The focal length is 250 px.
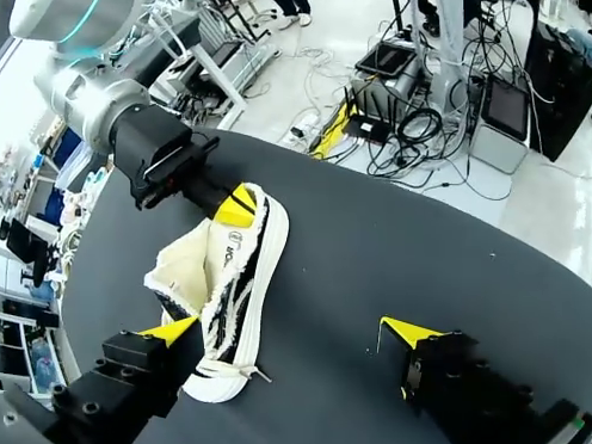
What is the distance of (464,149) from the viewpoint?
0.873 metres

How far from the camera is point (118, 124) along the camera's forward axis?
0.204 metres

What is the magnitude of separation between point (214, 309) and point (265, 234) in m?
0.092

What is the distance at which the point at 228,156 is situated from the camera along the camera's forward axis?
0.372 m

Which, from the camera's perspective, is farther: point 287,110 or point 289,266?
point 287,110

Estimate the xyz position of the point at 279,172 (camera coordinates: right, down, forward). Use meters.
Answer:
(-0.021, -0.065, 0.325)

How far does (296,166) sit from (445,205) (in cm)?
18.7

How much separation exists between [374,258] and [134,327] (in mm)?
398

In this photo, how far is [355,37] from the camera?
156.0cm

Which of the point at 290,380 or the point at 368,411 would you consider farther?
the point at 290,380

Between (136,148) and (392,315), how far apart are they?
0.989 feet

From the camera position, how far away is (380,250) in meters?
0.248

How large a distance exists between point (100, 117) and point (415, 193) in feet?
1.163

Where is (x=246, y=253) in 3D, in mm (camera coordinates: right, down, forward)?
(-45, 29, 227)

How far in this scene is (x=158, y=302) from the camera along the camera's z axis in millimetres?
336

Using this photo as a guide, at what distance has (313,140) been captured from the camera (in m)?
1.269

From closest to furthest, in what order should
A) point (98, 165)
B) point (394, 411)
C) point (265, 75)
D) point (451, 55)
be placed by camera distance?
point (394, 411), point (451, 55), point (98, 165), point (265, 75)

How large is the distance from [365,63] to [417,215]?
92.8cm

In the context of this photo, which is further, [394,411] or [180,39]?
[180,39]

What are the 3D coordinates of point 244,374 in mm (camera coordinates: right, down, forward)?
(-55, 162, 230)

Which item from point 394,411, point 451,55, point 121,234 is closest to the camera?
point 394,411

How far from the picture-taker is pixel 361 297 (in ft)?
0.788

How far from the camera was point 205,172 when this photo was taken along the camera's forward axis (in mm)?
257
